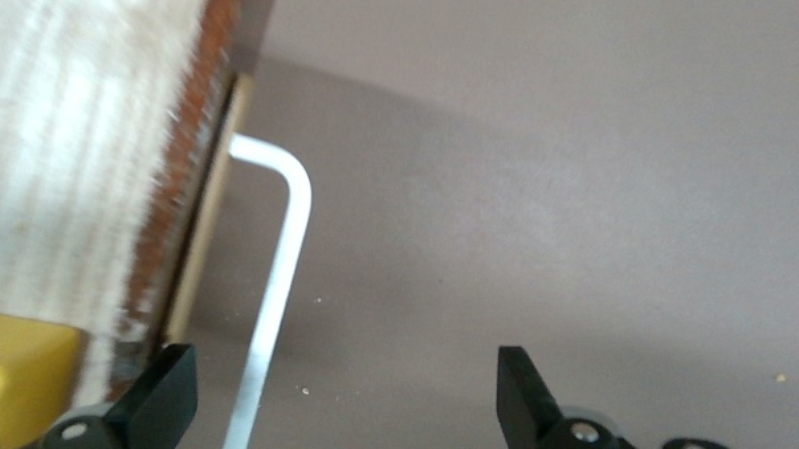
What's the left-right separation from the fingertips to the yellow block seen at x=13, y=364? left by 9.3 centimeters
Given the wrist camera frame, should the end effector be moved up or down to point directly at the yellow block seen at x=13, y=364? up
